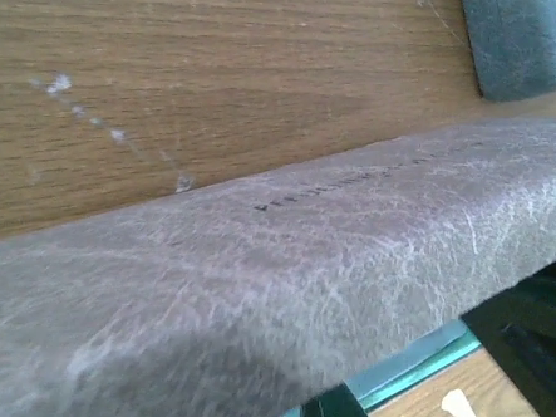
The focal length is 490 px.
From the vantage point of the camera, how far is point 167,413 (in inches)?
1.97

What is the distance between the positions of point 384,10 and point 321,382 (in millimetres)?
151

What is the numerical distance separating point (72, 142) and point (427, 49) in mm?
132

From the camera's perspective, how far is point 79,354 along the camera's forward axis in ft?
0.15

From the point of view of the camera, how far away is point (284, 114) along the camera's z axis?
6.11 inches

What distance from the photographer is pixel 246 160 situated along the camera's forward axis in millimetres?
149

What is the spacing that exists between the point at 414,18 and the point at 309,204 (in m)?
0.12

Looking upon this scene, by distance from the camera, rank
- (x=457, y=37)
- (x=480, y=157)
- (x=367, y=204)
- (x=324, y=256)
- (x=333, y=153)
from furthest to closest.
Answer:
(x=457, y=37), (x=333, y=153), (x=480, y=157), (x=367, y=204), (x=324, y=256)

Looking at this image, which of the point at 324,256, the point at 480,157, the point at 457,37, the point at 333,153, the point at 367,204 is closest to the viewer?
the point at 324,256

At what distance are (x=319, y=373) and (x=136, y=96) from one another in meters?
0.10

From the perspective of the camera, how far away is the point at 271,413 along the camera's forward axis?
0.06m

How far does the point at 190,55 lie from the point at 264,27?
0.03 m

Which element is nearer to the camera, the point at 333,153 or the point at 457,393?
the point at 333,153

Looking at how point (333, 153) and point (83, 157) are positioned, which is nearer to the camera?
point (83, 157)

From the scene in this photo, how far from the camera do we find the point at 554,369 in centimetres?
12.1

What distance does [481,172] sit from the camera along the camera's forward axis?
0.306 feet

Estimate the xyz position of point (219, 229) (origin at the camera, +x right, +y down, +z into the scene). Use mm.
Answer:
(-10, 3, 82)

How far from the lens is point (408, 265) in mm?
66

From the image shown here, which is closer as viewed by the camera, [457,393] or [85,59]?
[85,59]

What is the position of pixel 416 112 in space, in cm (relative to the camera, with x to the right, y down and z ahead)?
(5.1, -3.6, 18.3)

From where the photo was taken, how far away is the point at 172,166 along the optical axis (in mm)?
137

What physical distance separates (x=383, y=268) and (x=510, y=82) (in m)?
0.15

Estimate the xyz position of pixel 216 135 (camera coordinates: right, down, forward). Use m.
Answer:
(-0.018, -0.021, 0.144)
